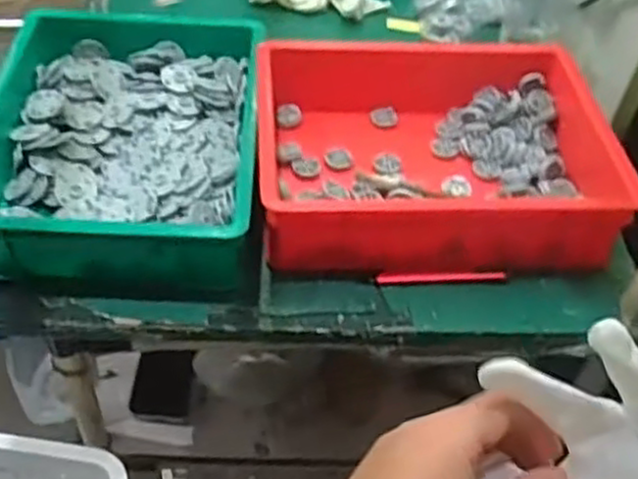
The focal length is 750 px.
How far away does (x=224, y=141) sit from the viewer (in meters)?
0.812

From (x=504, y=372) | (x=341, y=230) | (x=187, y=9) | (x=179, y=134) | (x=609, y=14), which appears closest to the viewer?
(x=504, y=372)

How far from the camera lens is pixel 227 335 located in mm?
678

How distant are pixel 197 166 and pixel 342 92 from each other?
0.787 ft

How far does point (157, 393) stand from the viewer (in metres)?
0.907

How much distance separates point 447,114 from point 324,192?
0.733 feet

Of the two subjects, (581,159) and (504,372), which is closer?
(504,372)

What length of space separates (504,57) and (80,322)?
1.961 feet

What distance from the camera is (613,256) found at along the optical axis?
2.543 feet

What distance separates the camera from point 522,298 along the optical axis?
29.07 inches

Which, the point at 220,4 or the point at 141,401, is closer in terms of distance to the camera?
the point at 141,401

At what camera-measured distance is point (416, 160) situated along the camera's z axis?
2.869 ft

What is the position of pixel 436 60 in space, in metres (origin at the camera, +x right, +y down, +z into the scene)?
(0.143, -0.218, 0.941)

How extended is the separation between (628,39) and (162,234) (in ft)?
1.948

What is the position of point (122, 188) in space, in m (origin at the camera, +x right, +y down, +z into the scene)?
(-0.204, -0.051, 0.766)

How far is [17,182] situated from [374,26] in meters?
0.578

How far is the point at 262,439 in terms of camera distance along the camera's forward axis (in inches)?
35.42

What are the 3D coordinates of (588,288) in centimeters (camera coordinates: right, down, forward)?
(26.1, 4.8, 74.2)

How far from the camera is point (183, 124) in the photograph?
2.723 feet

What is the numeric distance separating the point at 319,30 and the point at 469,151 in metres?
0.360

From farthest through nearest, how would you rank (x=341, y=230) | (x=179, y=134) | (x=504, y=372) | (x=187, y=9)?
1. (x=187, y=9)
2. (x=179, y=134)
3. (x=341, y=230)
4. (x=504, y=372)

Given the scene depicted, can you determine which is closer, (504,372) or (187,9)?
(504,372)

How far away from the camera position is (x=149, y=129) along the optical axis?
822 millimetres
